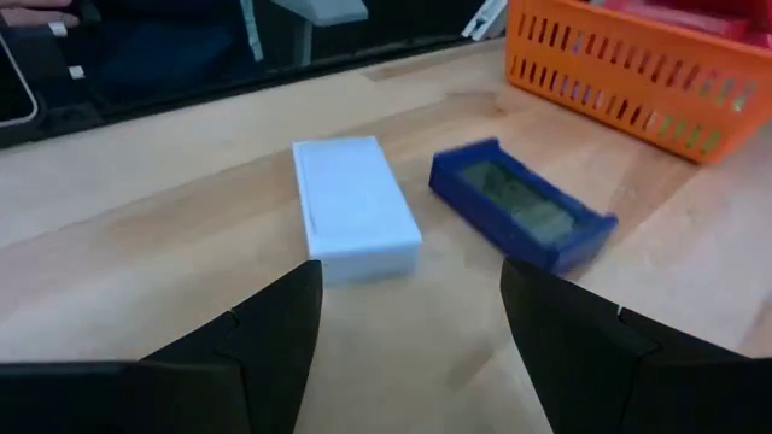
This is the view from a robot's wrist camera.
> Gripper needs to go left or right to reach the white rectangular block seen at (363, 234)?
Left, no doubt.
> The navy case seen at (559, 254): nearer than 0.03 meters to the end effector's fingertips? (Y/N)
N
